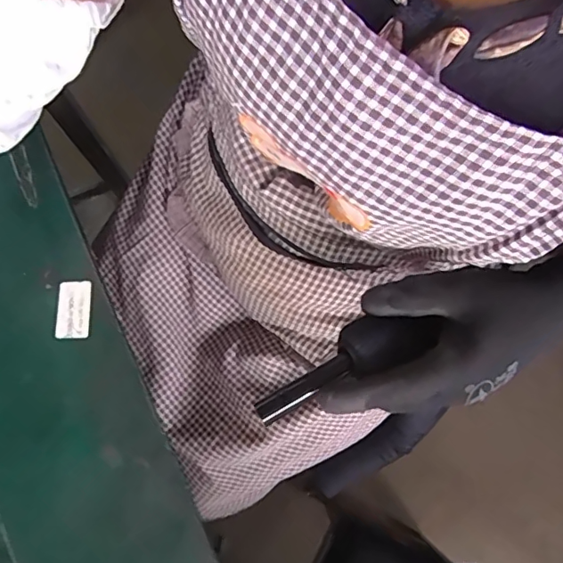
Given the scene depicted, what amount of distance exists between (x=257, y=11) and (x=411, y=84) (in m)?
0.076

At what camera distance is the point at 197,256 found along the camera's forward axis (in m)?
0.543

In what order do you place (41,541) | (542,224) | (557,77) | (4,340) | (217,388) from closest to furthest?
1. (557,77)
2. (542,224)
3. (41,541)
4. (4,340)
5. (217,388)

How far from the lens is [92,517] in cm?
34.7

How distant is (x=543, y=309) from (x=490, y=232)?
73mm

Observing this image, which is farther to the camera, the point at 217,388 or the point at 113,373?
the point at 217,388

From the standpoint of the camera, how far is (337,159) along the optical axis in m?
0.242

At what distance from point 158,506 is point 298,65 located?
30.0 centimetres

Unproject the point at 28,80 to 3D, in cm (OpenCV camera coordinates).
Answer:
(-15.5, -12.3, 30.2)

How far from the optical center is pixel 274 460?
537 millimetres

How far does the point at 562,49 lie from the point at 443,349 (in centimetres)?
15.5

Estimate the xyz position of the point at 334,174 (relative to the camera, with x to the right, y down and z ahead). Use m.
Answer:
(0.027, -0.055, 0.252)

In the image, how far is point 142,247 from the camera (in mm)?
541

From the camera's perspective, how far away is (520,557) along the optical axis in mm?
988

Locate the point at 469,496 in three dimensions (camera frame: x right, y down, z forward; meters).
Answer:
(0.392, 0.448, 1.028)

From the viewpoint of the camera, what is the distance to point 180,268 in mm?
554

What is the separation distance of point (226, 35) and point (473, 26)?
0.366ft

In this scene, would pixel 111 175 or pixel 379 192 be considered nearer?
pixel 379 192

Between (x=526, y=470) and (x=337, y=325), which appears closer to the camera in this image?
(x=337, y=325)

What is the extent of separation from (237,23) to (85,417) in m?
0.286

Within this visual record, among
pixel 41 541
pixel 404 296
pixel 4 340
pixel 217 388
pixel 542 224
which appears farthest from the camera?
pixel 217 388

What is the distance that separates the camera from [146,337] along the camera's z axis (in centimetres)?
54.7

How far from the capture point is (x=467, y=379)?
0.912 feet
